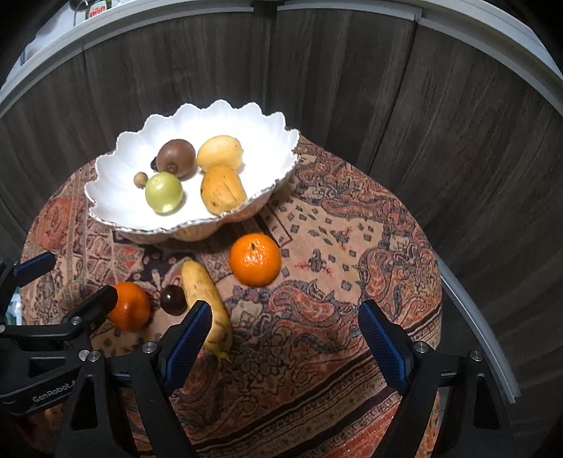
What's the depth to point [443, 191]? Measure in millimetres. Approx. 247 mm
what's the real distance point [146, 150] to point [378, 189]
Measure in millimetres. Approx. 364 mm
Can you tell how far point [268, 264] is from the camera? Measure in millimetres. Approx. 184 mm
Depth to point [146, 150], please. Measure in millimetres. Approx. 277 mm
